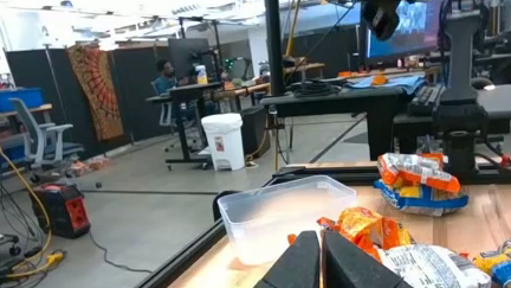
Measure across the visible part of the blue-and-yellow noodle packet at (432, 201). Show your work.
True size: about 12.5 cm
Endpoints: (381, 193), (463, 206)
Size in pixels = sqrt((463 - 381)^2 + (206 - 193)^2) = 83 px
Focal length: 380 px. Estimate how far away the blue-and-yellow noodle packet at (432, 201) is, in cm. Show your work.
Depth = focal length * true size / size in pixels = 380 * 12.5 / 83 = 57.2 cm
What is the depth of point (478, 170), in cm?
70.1
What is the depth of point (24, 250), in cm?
284.3
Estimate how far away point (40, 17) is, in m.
5.011
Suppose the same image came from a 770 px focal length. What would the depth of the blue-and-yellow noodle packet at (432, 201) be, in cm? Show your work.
Depth = focal length * true size / size in pixels = 770 * 12.5 / 83 = 116.0 cm
